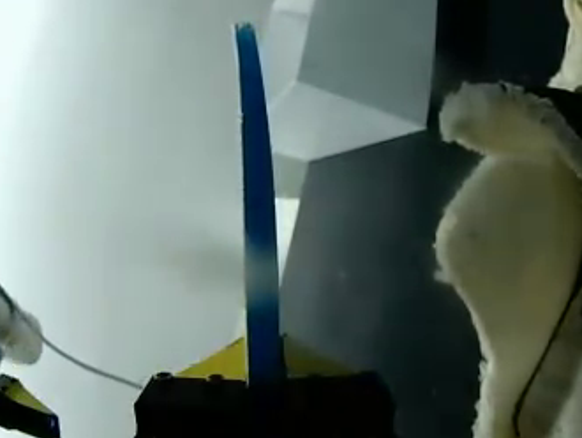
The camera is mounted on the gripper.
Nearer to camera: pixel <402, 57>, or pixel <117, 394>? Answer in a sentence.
Pretty sure it's pixel <402, 57>.

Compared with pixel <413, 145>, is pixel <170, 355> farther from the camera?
Yes.

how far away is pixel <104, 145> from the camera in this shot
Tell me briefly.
Roughly 1.34 m.

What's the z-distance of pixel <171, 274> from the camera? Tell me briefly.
Somewhere near 1.43 m.

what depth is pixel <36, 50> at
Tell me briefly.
1.22 m or so.

